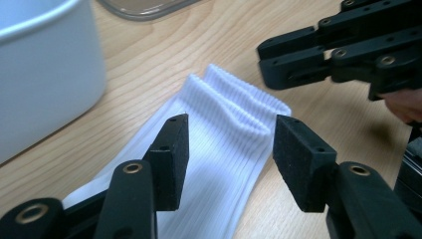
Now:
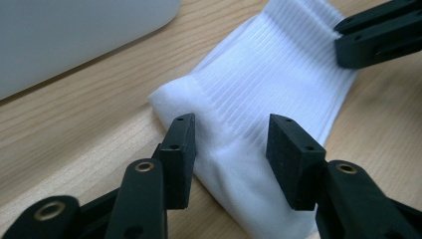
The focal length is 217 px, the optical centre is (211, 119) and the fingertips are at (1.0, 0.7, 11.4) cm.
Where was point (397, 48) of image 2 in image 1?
[304, 75]
